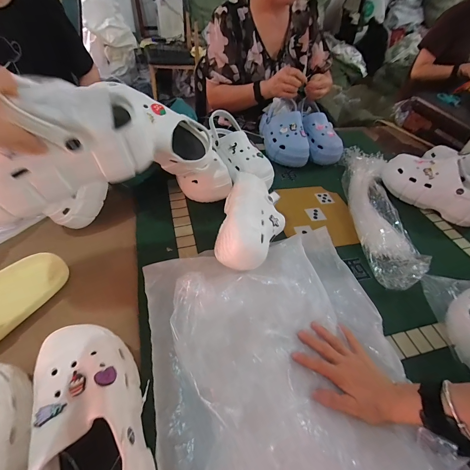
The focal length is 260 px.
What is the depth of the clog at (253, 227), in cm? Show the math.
Opposite edges: (263, 181), (224, 266)
Real span: about 18.2 cm
Span in the image = sqrt((263 - 224)^2 + (266 - 181)^2) = 94 px
Distance = focal length * real span / span in the image = 260 * 18.2 / 94 = 50.3 cm
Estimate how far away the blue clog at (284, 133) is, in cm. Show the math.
Opposite edges: (275, 98), (293, 167)
Real span: about 22.4 cm
Span in the image = sqrt((293 - 275)^2 + (167 - 98)^2) = 71 px
Distance = focal length * real span / span in the image = 260 * 22.4 / 71 = 82.0 cm
